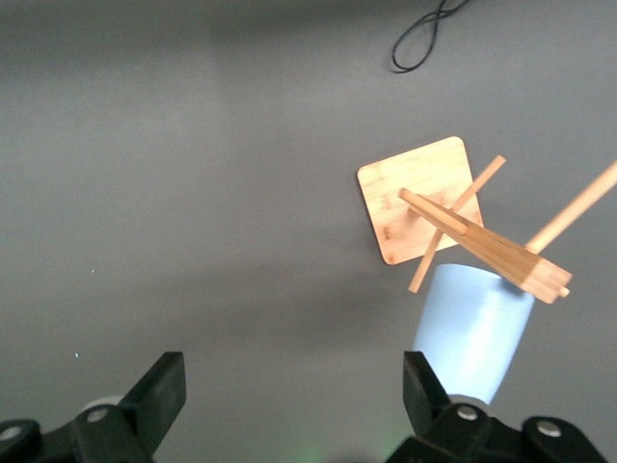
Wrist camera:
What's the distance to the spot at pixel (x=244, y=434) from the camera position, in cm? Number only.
68
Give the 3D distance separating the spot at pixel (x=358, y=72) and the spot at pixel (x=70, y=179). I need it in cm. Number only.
47
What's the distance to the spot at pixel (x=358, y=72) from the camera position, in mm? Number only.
534
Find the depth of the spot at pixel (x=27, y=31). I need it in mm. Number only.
530
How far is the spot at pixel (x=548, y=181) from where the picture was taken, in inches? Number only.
22
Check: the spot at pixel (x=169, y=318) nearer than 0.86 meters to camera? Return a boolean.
true
